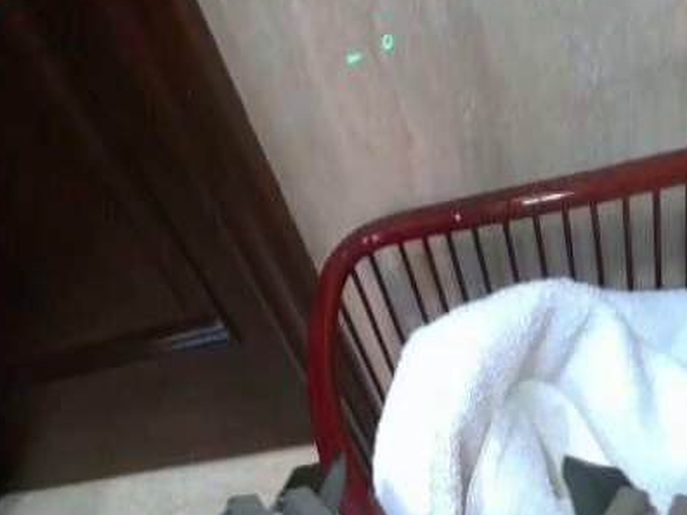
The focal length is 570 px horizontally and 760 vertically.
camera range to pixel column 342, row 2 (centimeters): 33.0
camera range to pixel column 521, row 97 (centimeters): 33.1
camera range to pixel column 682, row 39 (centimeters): 29.1
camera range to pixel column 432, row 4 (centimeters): 31.7
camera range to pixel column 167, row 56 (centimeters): 35.9
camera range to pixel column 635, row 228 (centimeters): 32.1
